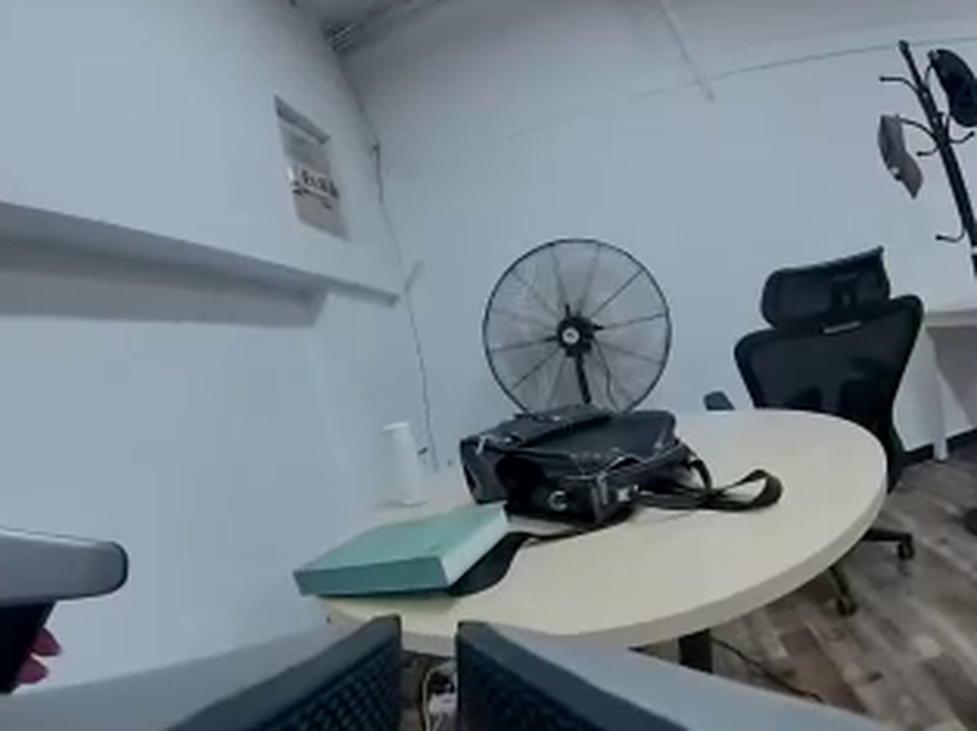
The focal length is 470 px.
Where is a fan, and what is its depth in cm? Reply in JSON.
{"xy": [577, 325], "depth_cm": 188.0}
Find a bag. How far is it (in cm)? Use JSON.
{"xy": [586, 468], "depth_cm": 57.1}
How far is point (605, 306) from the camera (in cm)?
182.6
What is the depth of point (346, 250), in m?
1.903
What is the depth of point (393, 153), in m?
2.367
